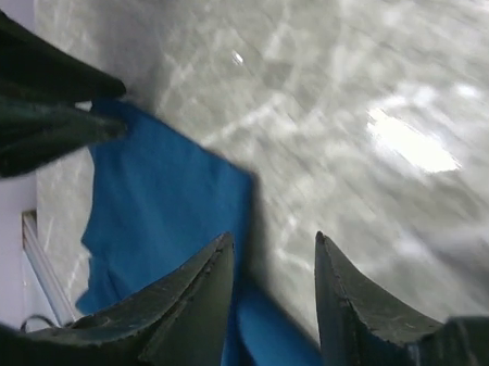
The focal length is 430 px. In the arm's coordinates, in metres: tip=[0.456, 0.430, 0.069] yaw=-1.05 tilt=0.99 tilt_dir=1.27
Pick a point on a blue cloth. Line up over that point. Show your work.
Blue cloth: pixel (166, 197)
Spot straight below the gripper: (353, 220)
Gap right in the image ≈ -0.134 m
Gap up in the image ≈ -0.009 m, after correcting for the viewing angle (in raw pixels, the point is above the landing spot)
Image right, in the arm's axes = (cos(yaw), sin(yaw)) = (cos(-1.05), sin(-1.05)) = (0.498, -0.867)
Image up, in the arm's axes = (-sin(yaw), cos(yaw)) = (0.867, 0.498)
Move = gap right × image right + gap up × image up = -0.134 × (0.498, -0.867) + (-0.009) × (0.867, 0.498) = (-0.075, 0.112) m
Target = tip + move = (0.456, 0.430) + (-0.075, 0.112) = (0.381, 0.542) m
Distance to move = √((-0.075)² + 0.112²) = 0.135 m
Lined up before the move (within 0.02 m)? 0.135 ≥ 0.02, so no
